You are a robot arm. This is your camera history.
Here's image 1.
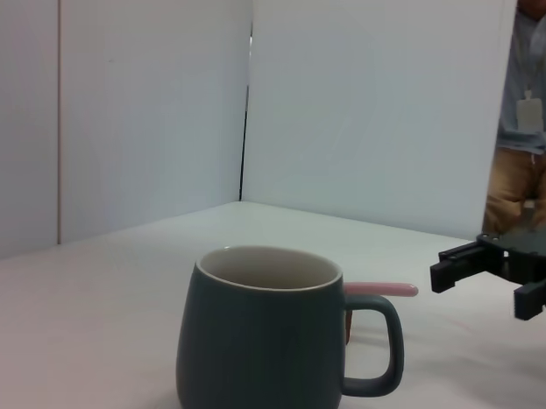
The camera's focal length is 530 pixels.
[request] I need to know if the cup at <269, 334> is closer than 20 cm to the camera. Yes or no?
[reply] no
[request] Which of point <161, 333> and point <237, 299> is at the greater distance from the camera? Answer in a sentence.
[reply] Looking at point <161, 333> and point <237, 299>, the one further back is point <161, 333>.
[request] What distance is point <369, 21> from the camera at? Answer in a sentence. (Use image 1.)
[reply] Seen from the camera, point <369, 21> lies at a depth of 83.1 cm.
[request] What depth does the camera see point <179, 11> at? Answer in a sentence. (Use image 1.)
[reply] The photo places point <179, 11> at a depth of 73.0 cm.
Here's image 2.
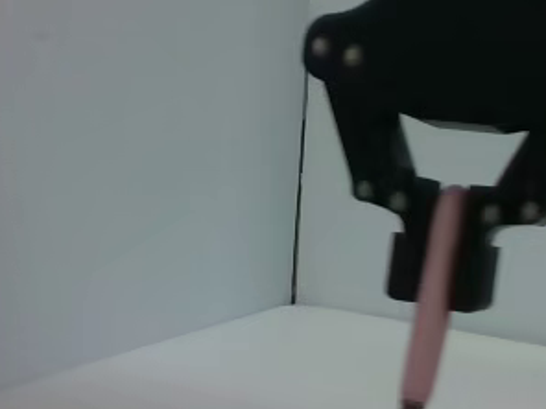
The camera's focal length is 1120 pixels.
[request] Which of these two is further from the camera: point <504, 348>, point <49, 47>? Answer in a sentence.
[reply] Out of point <504, 348> and point <49, 47>, the one further from the camera is point <504, 348>.
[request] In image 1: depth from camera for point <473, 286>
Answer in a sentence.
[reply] The estimated depth of point <473, 286> from the camera is 57.3 cm.
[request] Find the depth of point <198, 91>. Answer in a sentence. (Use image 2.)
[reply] The estimated depth of point <198, 91> from the camera is 81.8 cm.
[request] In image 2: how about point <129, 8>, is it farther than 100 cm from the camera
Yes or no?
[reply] no
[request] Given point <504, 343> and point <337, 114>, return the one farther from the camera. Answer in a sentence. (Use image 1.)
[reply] Of point <504, 343> and point <337, 114>, the camera is farther from point <337, 114>.
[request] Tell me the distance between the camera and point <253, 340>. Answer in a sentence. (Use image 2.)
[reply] The camera sees point <253, 340> at a depth of 83.9 cm.
